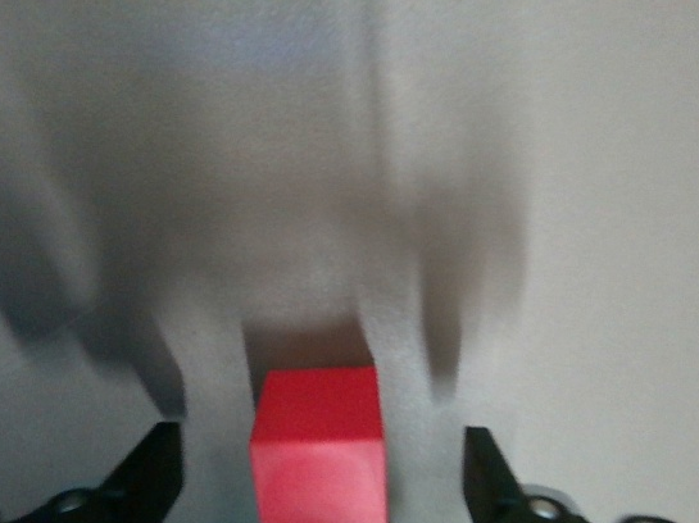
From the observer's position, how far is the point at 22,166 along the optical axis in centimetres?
13.3

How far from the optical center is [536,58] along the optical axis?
0.130 m

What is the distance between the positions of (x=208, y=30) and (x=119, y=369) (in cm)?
10.6

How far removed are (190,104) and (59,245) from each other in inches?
2.23

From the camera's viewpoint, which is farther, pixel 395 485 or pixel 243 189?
pixel 395 485

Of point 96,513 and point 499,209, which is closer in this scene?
point 96,513

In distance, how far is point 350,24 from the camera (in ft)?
0.410

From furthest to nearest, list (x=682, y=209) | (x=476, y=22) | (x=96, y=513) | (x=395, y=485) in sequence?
(x=395, y=485), (x=682, y=209), (x=476, y=22), (x=96, y=513)

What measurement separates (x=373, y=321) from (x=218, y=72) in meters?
0.084

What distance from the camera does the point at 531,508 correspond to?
105 millimetres

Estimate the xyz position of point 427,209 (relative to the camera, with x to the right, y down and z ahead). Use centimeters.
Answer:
(2.3, -1.5, 14.4)

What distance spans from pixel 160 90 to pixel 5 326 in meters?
0.088

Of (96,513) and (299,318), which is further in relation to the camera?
(299,318)

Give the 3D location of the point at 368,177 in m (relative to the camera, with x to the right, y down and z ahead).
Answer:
(0.005, -0.023, 0.140)

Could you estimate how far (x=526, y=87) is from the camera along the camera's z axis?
5.22 inches

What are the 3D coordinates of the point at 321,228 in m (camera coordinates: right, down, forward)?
(-0.008, -0.009, 0.144)

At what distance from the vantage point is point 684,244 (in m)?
0.152

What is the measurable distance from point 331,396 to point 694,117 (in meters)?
0.128

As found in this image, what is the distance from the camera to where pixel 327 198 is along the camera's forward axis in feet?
0.463

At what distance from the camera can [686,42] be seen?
0.426 feet

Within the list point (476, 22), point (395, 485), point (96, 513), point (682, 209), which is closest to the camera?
point (96, 513)

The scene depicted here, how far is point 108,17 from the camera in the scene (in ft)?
0.397

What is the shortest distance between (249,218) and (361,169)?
0.113ft
